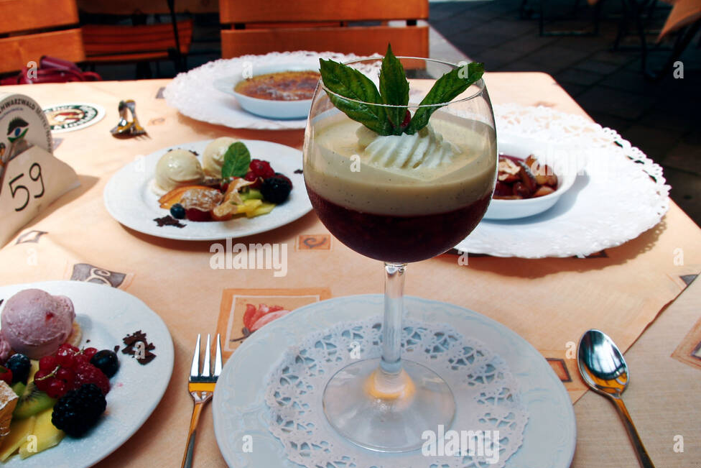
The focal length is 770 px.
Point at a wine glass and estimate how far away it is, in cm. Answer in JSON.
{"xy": [398, 234], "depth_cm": 39.8}
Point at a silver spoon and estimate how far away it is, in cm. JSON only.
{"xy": [612, 385], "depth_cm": 43.0}
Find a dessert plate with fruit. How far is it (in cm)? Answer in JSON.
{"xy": [4, 394], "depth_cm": 41.0}
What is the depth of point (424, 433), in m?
0.410
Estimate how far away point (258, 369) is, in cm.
45.5
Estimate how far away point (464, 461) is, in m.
0.390
